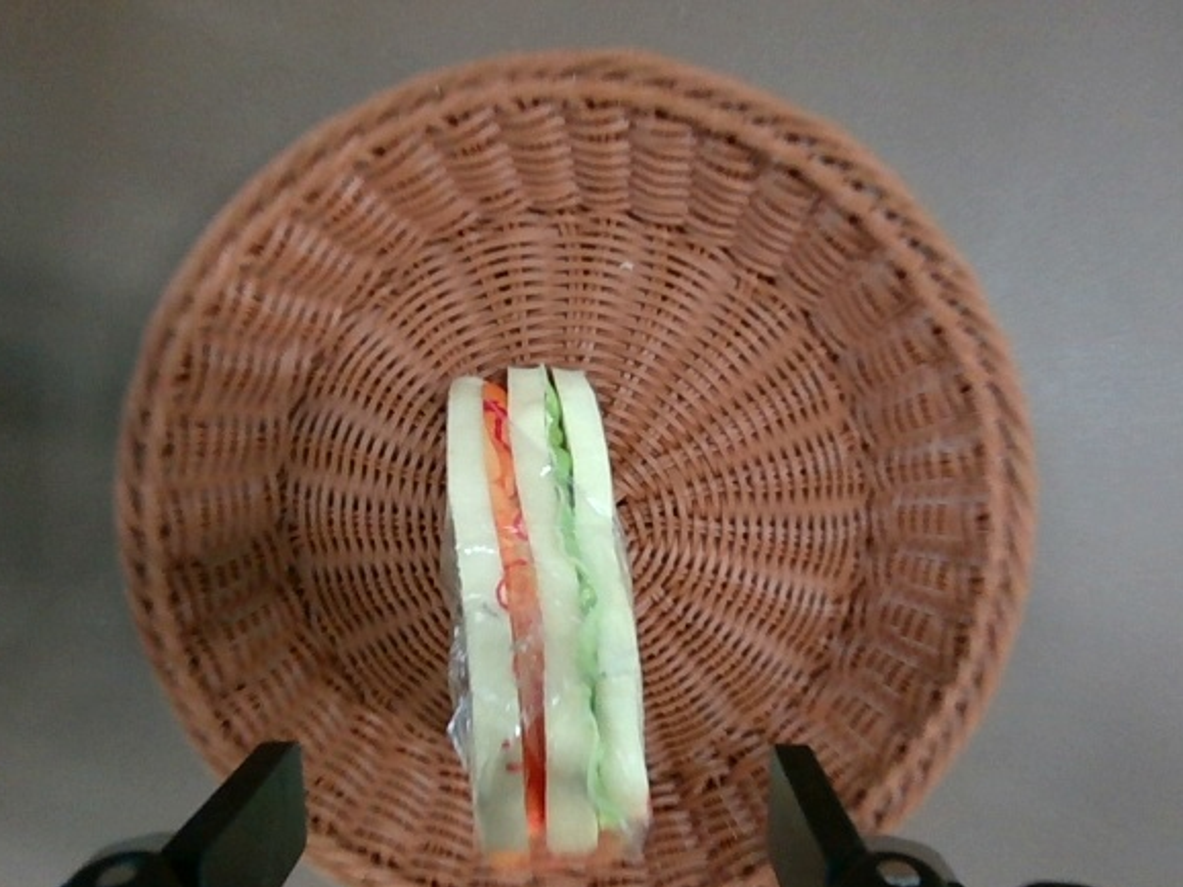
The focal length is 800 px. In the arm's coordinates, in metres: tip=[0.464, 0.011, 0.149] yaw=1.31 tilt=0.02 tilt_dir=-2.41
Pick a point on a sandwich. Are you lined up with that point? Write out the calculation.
Sandwich: at (539, 615)
Going straight down, the gripper lands at: (557, 671)
Error right in the image ≈ -0.005 m
Error up in the image ≈ 0.013 m
Image right, in the arm's axes = (cos(yaw), sin(yaw)) = (cos(1.31), sin(1.31)) = (0.258, 0.966)
Image up, in the arm's axes = (-sin(yaw), cos(yaw)) = (-0.966, 0.258)
Move = error right × image right + error up × image up = -0.005 × (0.258, 0.966) + 0.013 × (-0.966, 0.258) = (-0.014, -0.001) m
Goal = tip + move = (0.464, 0.011) + (-0.014, -0.001) = (0.450, 0.010) m
Distance to move = √((-0.014)² + (-0.001)²) = 0.014 m
Lined up (within 0.02 m)? 0.014 < 0.02, so yes
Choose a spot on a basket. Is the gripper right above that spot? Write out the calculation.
Basket: at (821, 410)
Going straight down, the gripper lands at: (557, 671)
Error right in the image ≈ 0.090 m
Error up in the image ≈ 0.064 m
Image right, in the arm's axes = (cos(yaw), sin(yaw)) = (cos(1.31), sin(1.31)) = (0.258, 0.966)
Image up, in the arm's axes = (-sin(yaw), cos(yaw)) = (-0.966, 0.258)
Move = error right × image right + error up × image up = 0.090 × (0.258, 0.966) + 0.064 × (-0.966, 0.258) = (-0.039, 0.103) m
Goal = tip + move = (0.464, 0.011) + (-0.039, 0.103) = (0.425, 0.114) m
Distance to move = √((-0.039)² + 0.103²) = 0.110 m
Lined up (within 0.02 m)? 0.110 ≥ 0.02, so no
